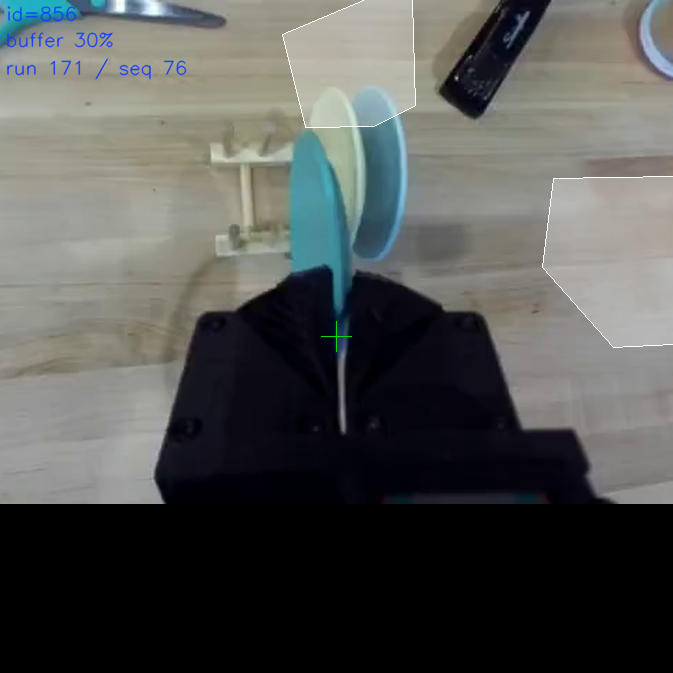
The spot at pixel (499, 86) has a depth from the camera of 17.2 inches.
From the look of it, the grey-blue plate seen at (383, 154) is 11.9 inches from the camera.
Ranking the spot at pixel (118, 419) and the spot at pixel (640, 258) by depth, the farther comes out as the spot at pixel (640, 258).
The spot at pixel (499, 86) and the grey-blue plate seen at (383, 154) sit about 7.6 inches from each other.
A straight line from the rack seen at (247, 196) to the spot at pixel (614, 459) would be 14.0 inches long.
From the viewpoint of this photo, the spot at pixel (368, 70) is 16.4 inches away.
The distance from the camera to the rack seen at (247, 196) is 14.9 inches.
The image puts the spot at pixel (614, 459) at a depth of 16.2 inches.
